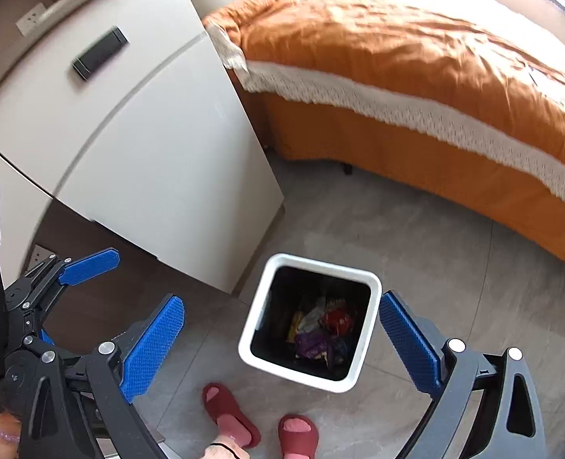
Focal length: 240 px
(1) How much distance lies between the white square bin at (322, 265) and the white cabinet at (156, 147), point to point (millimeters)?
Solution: 327
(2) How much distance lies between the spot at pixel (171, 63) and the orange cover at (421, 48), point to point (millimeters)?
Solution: 438
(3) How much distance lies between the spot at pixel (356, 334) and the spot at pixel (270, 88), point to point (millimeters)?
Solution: 618
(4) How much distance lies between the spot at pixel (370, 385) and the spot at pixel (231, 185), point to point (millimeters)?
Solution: 623
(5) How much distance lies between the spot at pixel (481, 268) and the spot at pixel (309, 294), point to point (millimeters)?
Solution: 556
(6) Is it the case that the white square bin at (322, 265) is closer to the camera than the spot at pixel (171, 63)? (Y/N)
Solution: N
